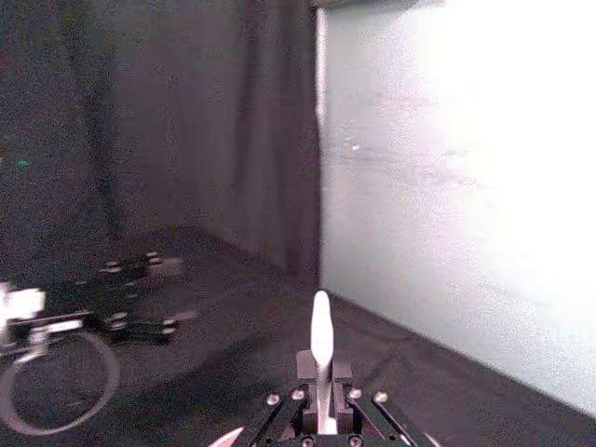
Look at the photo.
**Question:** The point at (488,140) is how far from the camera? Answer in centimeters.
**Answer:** Estimated at 65 centimeters.

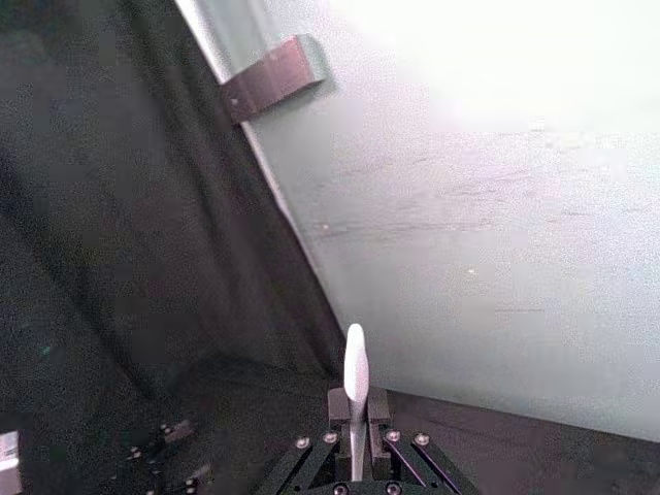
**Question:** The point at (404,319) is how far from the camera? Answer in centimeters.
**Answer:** Estimated at 98 centimeters.

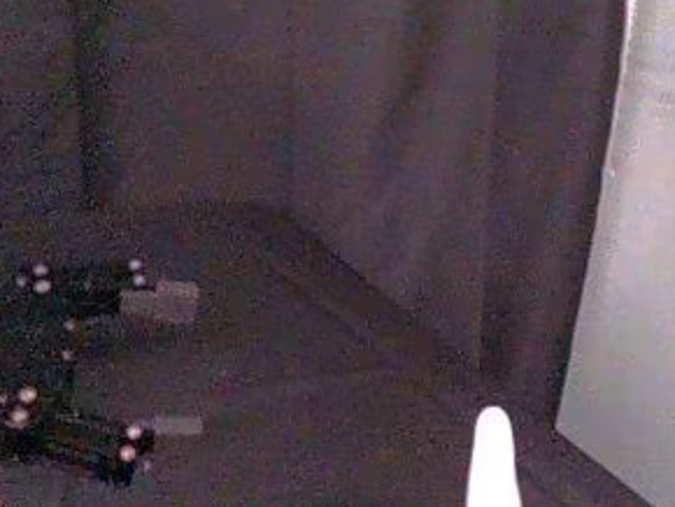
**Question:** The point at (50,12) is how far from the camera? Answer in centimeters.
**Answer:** Estimated at 79 centimeters.

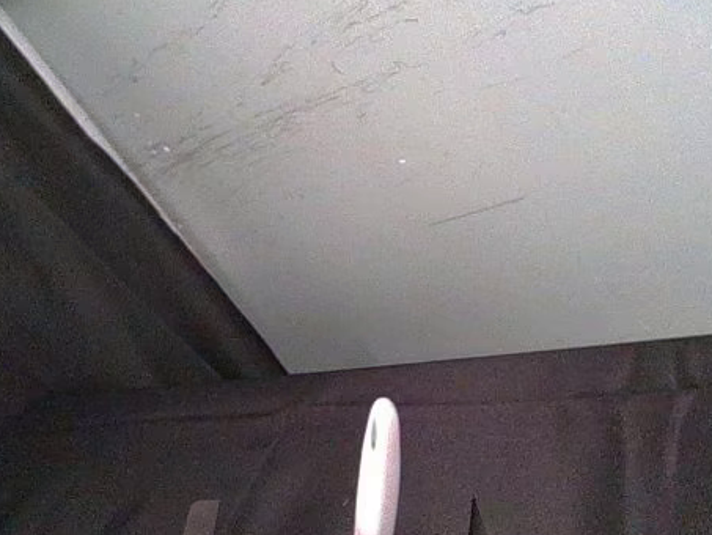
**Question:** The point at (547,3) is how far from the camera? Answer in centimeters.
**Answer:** Estimated at 58 centimeters.

